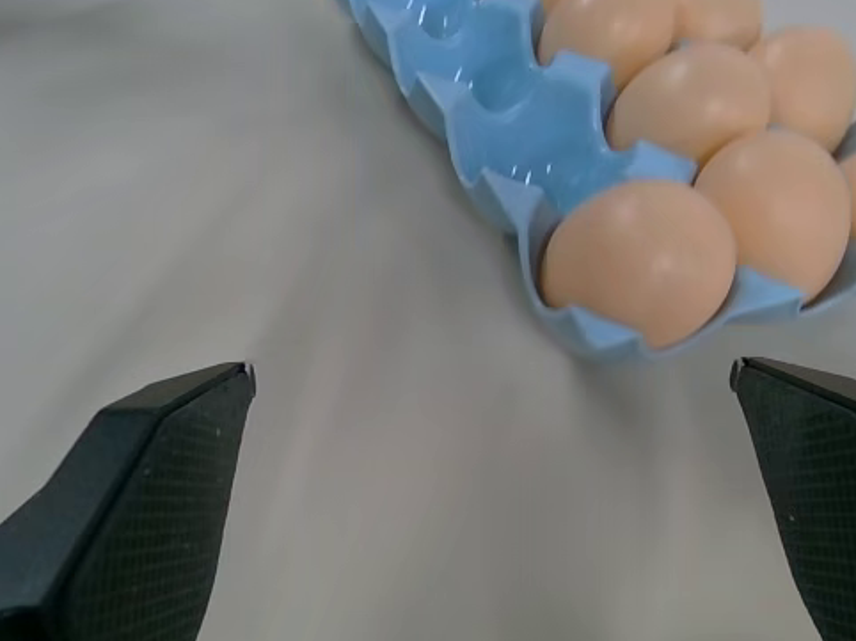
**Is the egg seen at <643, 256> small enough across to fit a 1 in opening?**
no

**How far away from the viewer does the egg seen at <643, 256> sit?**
about 16 cm

